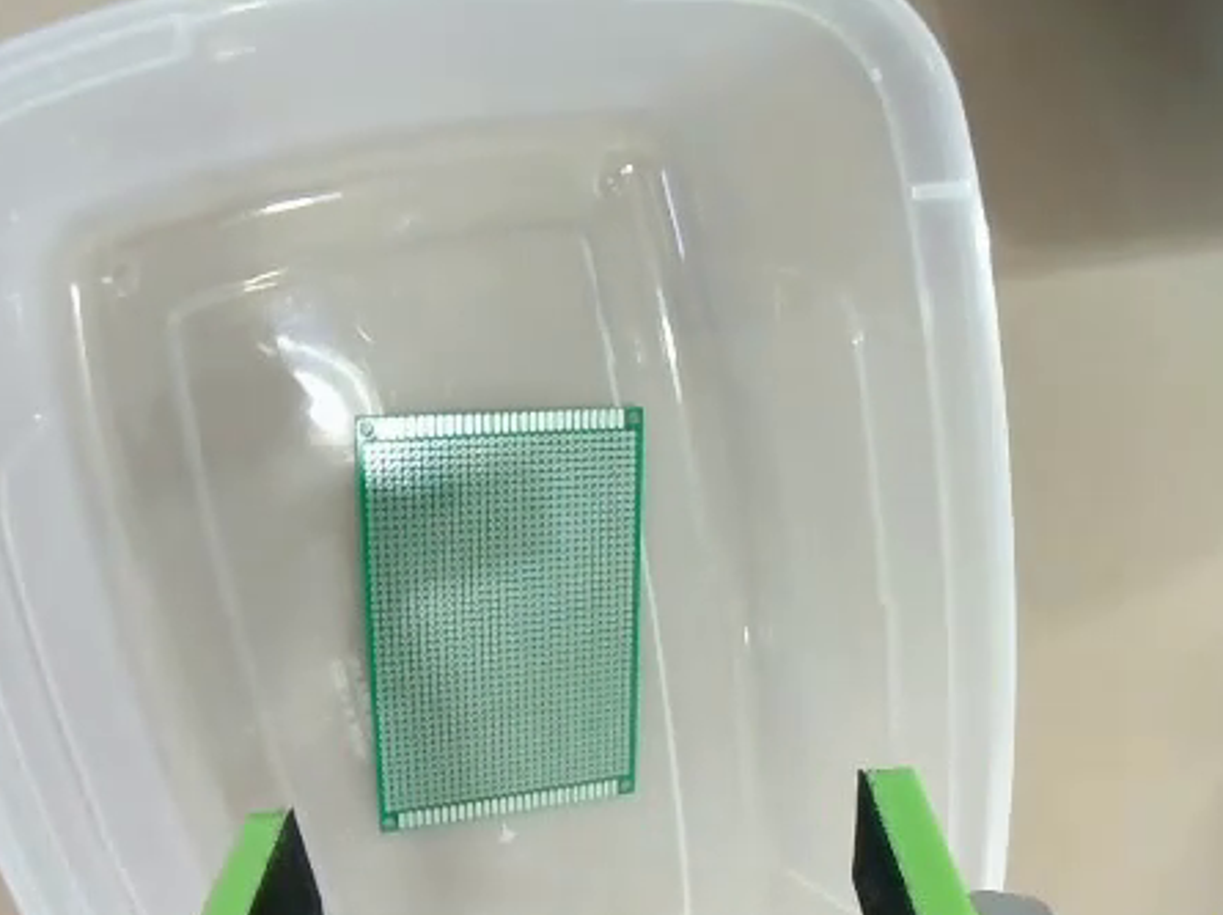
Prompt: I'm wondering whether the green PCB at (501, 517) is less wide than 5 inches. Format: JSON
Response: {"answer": true}

